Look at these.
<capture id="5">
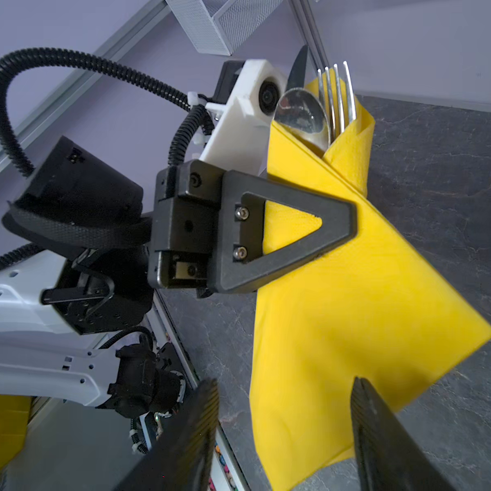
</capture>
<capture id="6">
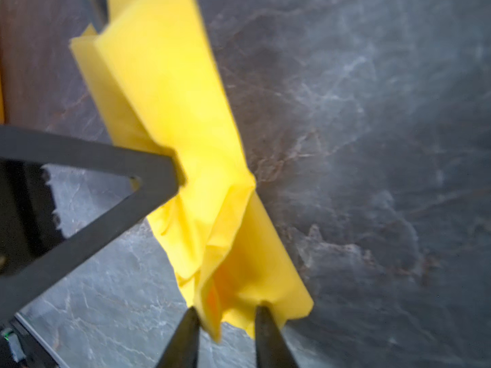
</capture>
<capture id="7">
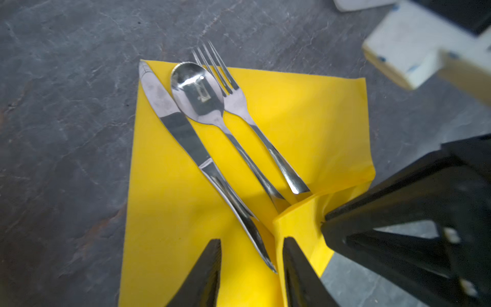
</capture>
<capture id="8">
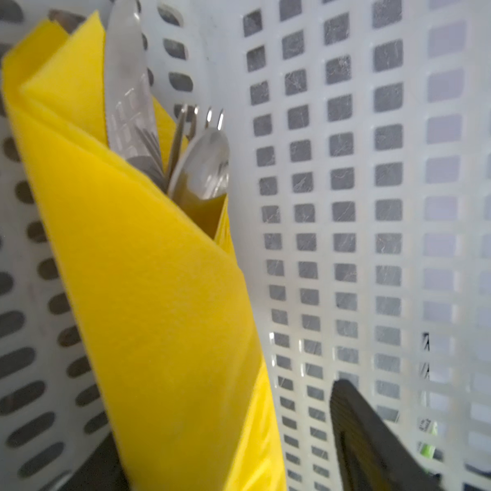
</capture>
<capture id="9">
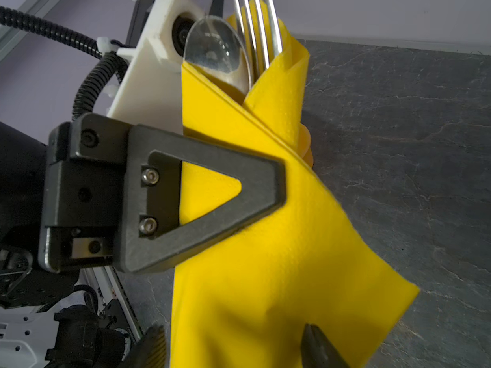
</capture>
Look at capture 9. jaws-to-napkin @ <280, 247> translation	Right 0.02 m, up 0.03 m and forward 0.01 m
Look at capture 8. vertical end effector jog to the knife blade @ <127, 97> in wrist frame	Up 0.09 m
